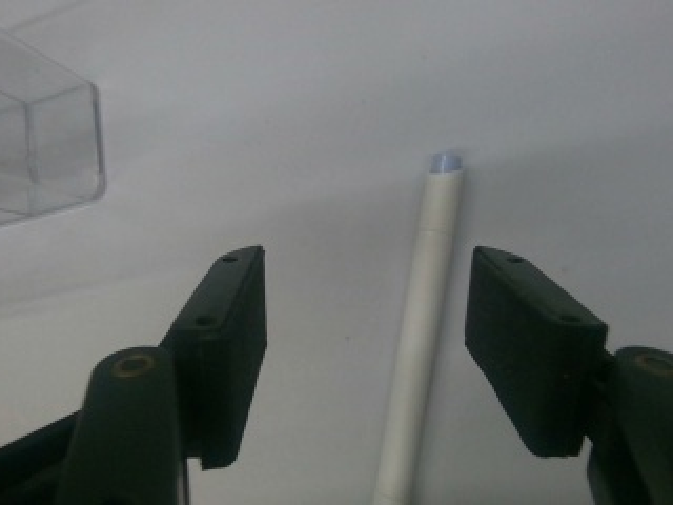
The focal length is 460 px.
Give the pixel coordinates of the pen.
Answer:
(419,316)

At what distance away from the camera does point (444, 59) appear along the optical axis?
0.173 m

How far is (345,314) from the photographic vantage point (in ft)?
0.564

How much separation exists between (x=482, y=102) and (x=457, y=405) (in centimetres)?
10.8

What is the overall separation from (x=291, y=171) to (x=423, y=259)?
0.064 metres

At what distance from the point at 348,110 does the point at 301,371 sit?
0.337 ft

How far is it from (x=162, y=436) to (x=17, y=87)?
185 mm

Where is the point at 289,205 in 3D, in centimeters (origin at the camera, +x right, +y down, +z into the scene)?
(-1.9, -1.9, 18.2)

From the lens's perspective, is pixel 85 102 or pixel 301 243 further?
pixel 85 102

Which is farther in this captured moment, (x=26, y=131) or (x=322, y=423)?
(x=26, y=131)

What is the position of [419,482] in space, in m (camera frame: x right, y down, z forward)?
(0.029, 0.080, 0.159)

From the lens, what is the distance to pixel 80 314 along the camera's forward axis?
0.203m

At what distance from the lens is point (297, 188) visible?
0.182m

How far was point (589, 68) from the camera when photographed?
6.28 inches

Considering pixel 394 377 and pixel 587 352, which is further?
pixel 394 377

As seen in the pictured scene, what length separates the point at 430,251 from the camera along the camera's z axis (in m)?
0.162

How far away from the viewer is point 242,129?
19.1cm

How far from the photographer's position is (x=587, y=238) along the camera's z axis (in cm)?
15.4
